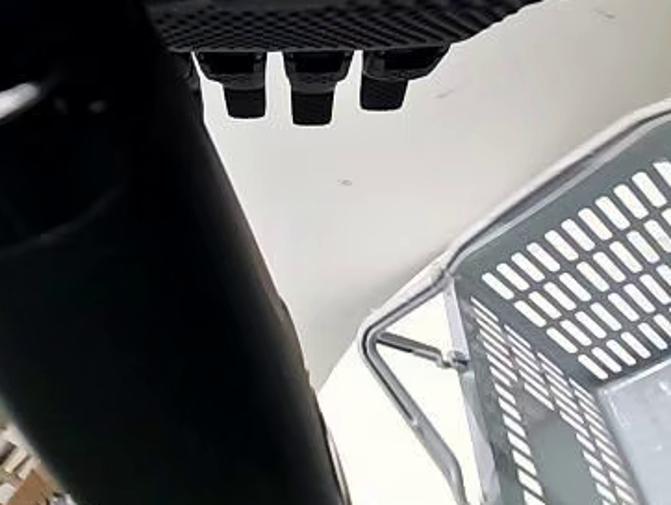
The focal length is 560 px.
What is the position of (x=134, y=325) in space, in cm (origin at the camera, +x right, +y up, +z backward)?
(-2.1, -0.8, -5.7)

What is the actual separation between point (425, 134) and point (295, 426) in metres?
0.736

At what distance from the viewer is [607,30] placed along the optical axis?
0.703 meters

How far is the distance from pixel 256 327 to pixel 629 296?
1.526 feet

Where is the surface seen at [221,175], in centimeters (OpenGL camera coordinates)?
(-1.4, 1.0, -6.7)

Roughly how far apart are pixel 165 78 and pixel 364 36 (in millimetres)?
40

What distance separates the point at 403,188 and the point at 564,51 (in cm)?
26.4

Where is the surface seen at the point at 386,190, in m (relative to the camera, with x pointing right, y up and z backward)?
(0.072, 0.093, -0.821)

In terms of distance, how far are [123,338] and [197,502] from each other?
2.4 centimetres

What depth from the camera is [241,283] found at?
0.067m

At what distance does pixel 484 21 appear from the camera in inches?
3.37

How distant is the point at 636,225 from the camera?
0.433m

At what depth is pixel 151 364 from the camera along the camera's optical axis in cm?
6.0

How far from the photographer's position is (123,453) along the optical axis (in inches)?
2.44

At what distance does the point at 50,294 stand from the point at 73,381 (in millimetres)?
10

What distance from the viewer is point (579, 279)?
45.4cm

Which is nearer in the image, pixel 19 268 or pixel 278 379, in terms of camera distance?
pixel 19 268

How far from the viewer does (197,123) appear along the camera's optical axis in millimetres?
63

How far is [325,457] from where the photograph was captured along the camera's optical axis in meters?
0.085
